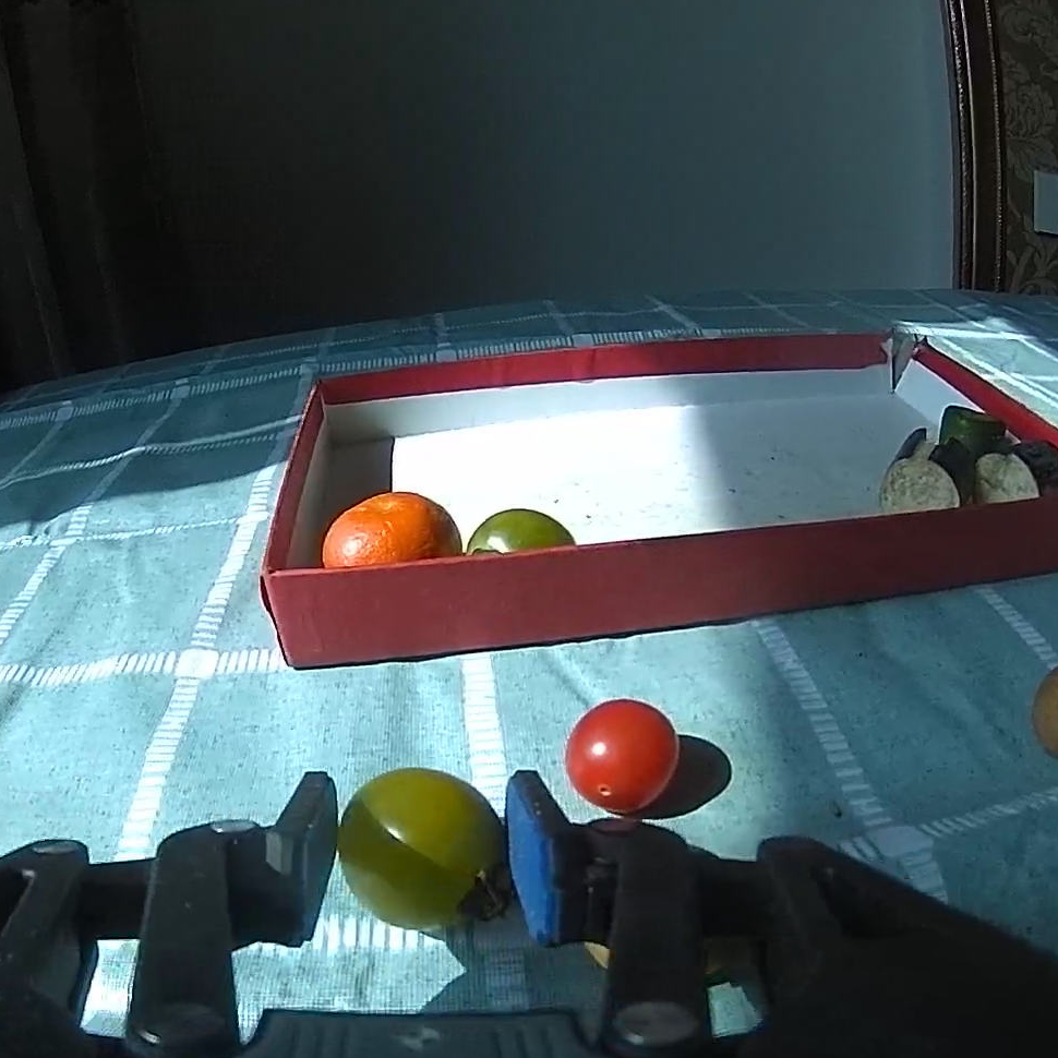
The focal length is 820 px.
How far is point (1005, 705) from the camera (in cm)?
18.5
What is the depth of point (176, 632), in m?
0.270
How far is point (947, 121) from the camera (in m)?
0.797
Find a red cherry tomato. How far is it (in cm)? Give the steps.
Position in the image: (620, 756)
Edge pixels: (582, 795), (662, 714)
Apparent size = √((662 - 582)² + (795 - 714)²) = 114 px
Real size ≈ 2.6 cm
Distance from the camera = focal length · real size / apparent size = 820 · 2.6 / 114 = 18.7 cm
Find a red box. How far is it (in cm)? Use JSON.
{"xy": [711, 475], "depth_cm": 32.3}
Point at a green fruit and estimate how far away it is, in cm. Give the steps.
Position in the image: (517, 529)
Edge pixels: (472, 534), (561, 525)
Apparent size = √((561 - 472)² + (534 - 525)²) = 89 px
Real size ≈ 2.7 cm
Distance from the camera = focal length · real size / apparent size = 820 · 2.7 / 89 = 24.9 cm
